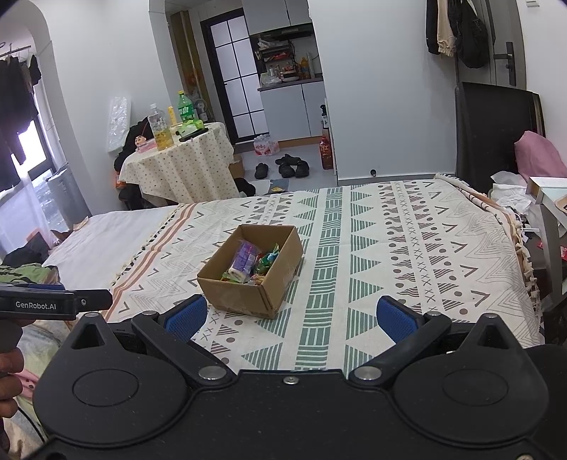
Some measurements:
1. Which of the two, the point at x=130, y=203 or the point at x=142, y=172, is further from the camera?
the point at x=130, y=203
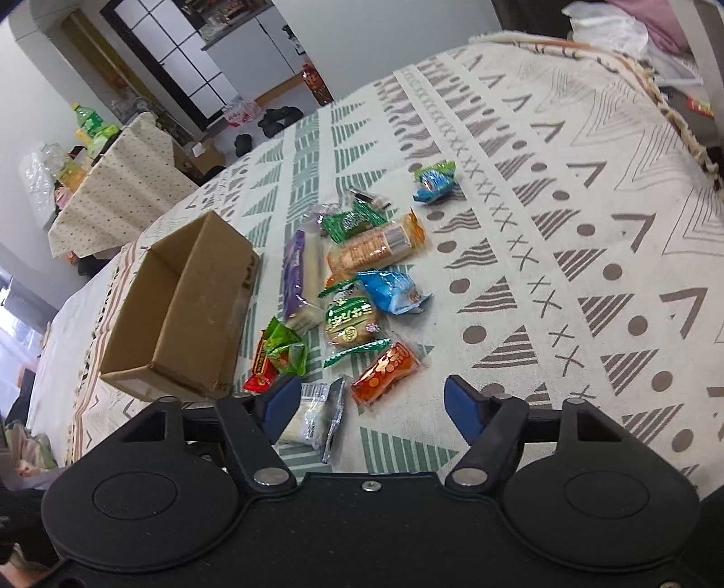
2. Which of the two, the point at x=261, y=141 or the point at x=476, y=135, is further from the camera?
the point at x=261, y=141
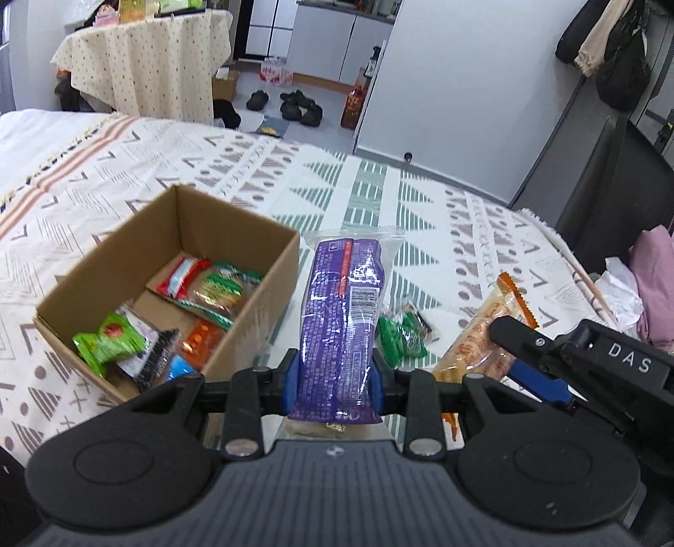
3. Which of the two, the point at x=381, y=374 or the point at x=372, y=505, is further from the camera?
the point at x=381, y=374
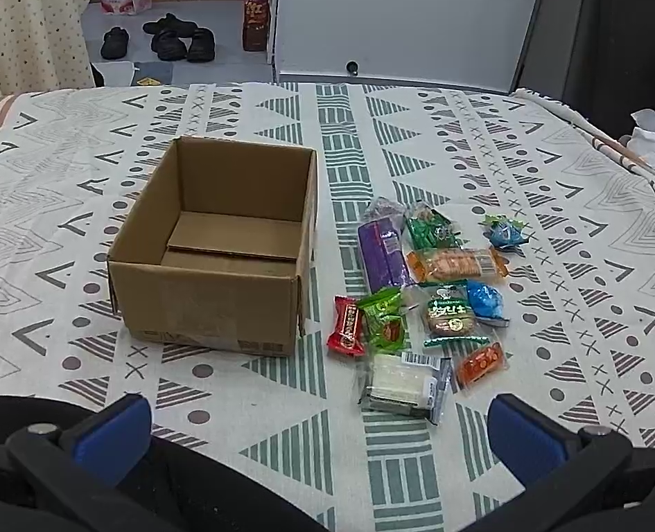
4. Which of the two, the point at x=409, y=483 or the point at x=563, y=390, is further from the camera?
the point at x=563, y=390
